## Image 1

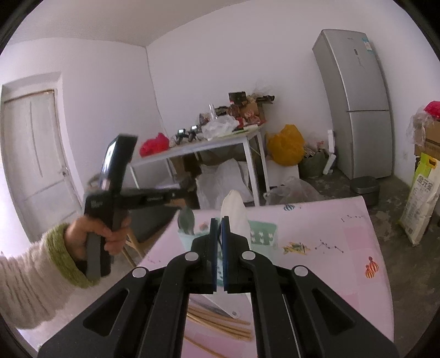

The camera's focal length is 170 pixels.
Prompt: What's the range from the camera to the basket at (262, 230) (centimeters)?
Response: 28.1 cm.

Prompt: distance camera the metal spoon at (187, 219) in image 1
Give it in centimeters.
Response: 32.8 cm.

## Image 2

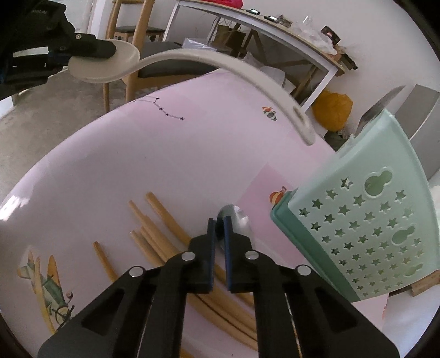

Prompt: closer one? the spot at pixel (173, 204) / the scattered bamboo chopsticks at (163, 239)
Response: The scattered bamboo chopsticks at (163, 239).

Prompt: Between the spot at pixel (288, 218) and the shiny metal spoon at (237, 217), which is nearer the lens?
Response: The shiny metal spoon at (237, 217).

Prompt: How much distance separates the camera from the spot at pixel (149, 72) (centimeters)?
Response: 39.0 cm.

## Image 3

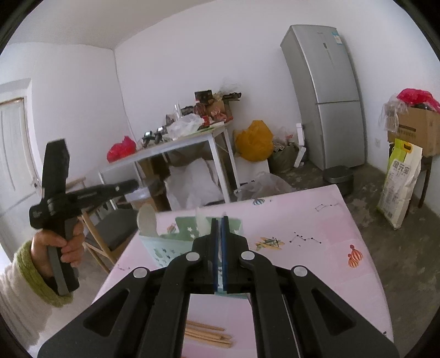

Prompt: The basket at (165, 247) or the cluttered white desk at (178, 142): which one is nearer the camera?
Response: The basket.

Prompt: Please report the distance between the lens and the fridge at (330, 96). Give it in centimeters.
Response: 124.1 cm.

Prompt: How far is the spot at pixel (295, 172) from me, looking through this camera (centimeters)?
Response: 185.4 cm.

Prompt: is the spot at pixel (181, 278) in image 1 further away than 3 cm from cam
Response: Yes.

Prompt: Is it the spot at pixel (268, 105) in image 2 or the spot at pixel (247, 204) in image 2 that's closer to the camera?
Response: The spot at pixel (247, 204) in image 2.

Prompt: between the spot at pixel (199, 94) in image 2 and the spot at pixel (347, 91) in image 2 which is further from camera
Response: The spot at pixel (347, 91) in image 2.

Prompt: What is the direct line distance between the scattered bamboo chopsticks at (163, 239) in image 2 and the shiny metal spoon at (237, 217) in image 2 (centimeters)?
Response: 5.6 cm.

